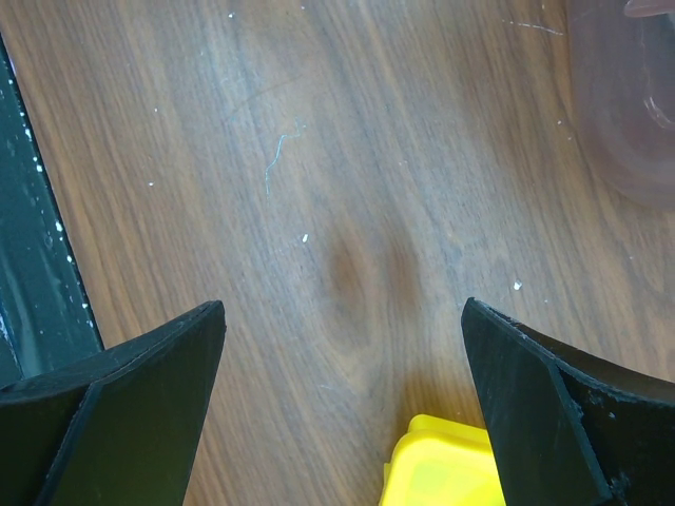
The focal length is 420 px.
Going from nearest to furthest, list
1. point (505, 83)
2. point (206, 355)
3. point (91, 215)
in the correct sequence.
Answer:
point (206, 355)
point (505, 83)
point (91, 215)

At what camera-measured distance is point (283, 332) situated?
280 mm

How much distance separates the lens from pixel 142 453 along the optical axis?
0.090 metres

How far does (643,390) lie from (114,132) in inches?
12.30

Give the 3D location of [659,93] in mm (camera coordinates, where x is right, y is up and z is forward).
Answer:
(189, 100, 247)

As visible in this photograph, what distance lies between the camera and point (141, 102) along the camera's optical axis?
0.274m

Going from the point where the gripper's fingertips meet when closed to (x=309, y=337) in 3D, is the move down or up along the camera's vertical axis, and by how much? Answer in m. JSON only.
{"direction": "down", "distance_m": 0.035}

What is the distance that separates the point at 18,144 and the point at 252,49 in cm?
17.5

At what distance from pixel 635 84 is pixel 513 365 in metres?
0.236

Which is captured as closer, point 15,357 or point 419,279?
point 419,279

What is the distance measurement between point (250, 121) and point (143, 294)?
0.456 feet

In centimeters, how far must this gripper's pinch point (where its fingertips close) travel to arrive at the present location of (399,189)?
13.7

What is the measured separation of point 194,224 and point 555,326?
9.70 inches

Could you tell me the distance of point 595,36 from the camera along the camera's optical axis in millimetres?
248

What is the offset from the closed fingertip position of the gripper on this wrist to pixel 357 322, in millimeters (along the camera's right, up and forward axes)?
(9, -24, 126)

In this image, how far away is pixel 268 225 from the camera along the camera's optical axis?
10.81 inches

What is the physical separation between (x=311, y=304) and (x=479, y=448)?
0.131 meters

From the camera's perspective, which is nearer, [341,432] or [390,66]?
[390,66]

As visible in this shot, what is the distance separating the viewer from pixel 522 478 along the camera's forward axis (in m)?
0.100

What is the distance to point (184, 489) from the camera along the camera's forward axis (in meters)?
0.113

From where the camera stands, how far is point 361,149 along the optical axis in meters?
0.266

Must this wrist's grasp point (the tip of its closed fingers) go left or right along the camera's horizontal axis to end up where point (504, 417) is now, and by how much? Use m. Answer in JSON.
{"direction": "right", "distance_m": 0.044}

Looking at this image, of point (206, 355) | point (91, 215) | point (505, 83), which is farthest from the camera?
point (91, 215)

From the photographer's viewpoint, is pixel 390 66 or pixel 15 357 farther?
pixel 15 357

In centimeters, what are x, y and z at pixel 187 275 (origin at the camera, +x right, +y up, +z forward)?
(-10.8, -1.1, 28.2)

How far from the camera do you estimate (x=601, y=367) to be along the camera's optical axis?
85 millimetres

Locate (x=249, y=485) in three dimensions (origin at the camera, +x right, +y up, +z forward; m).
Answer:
(-0.069, -0.160, 0.292)
